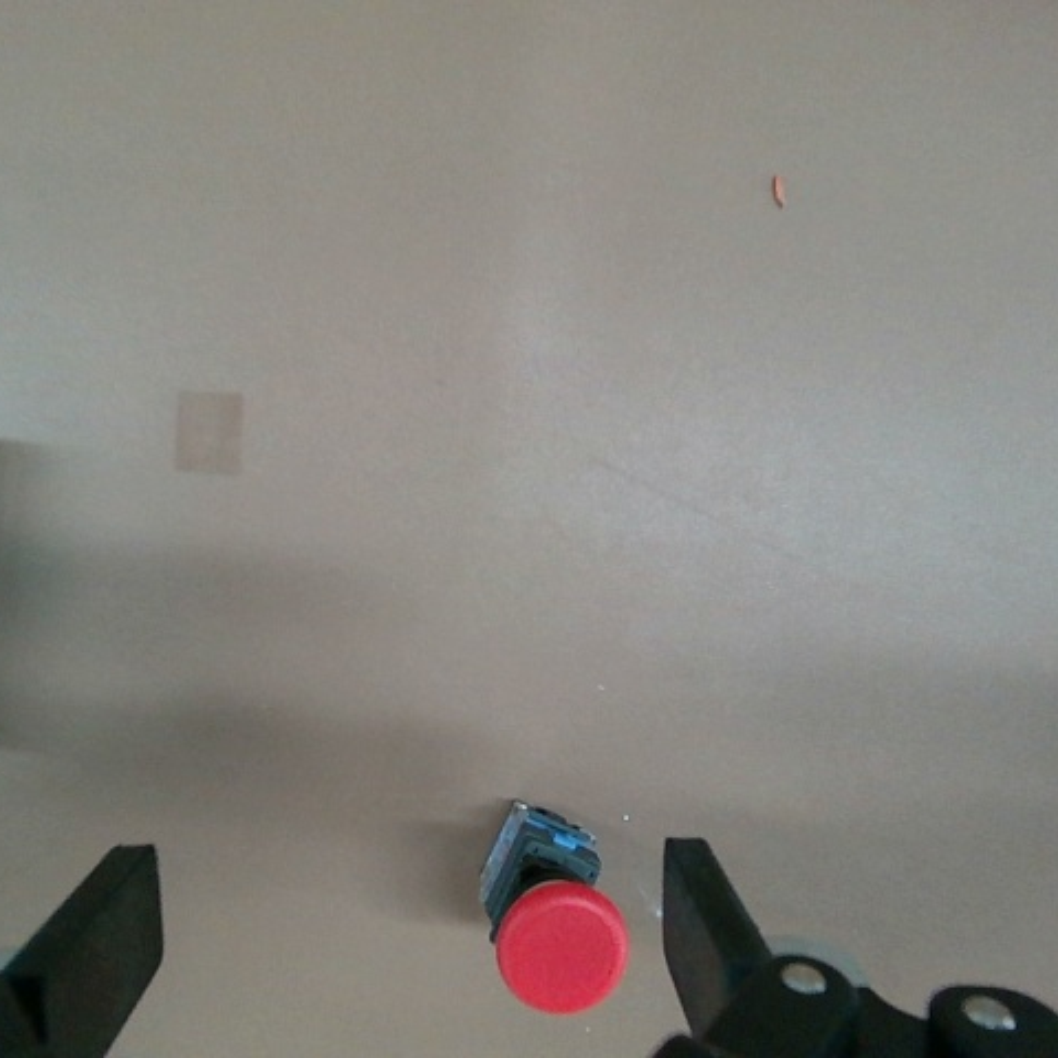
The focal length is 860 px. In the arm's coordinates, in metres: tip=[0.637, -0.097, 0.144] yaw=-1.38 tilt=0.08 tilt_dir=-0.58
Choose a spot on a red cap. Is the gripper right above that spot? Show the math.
Red cap: at (563, 937)
Going straight down, the gripper lands at: (420, 694)
Offset right in the picture ≈ 0.040 m
Offset up in the picture ≈ -0.055 m
Picture right, in the arm's axes = (cos(yaw), sin(yaw)) = (cos(-1.38), sin(-1.38)) = (0.190, -0.982)
Picture up, in the arm's axes = (-sin(yaw), cos(yaw)) = (0.982, 0.190)
Move = offset right × picture right + offset up × picture up = 0.040 × (0.190, -0.982) + (-0.055) × (0.982, 0.190) = (-0.046, -0.050) m
Target = tip + move = (0.637, -0.097) + (-0.046, -0.050) = (0.591, -0.147) m
Length of the move = √((-0.046)² + (-0.050)²) = 0.068 m
Lined up (within 0.02 m)? 0.068 ≥ 0.02, so no
